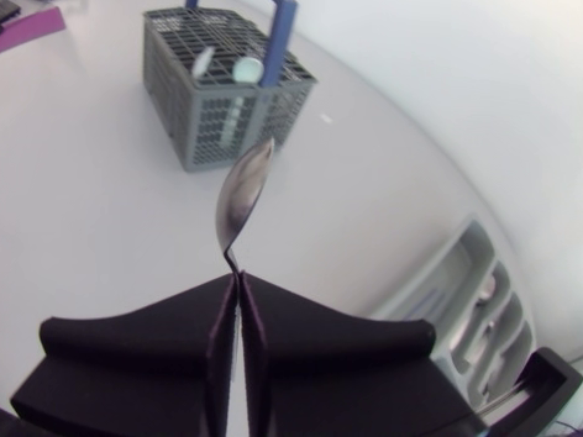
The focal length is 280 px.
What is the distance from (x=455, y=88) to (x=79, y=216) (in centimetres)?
71.8

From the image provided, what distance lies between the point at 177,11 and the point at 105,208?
0.928ft

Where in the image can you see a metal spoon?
[241,200]

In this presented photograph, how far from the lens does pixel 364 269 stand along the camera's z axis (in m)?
0.331

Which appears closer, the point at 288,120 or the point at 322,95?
the point at 288,120

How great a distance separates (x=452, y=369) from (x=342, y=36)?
0.730m

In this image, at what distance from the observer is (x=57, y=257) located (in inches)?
7.89

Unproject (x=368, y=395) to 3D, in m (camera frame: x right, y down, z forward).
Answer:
(0.014, 0.030, 0.039)

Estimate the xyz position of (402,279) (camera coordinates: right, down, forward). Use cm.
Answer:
(14.8, 8.0, 34.5)

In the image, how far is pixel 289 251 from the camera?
1.004 feet

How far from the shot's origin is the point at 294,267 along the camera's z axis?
298 mm

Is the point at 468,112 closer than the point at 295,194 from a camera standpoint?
No

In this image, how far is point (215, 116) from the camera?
241 millimetres

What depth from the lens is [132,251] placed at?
0.238 m

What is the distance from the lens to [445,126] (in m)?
0.573

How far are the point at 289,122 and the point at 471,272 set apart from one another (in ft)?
1.221

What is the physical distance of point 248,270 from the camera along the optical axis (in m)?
0.276

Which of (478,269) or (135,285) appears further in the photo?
(478,269)
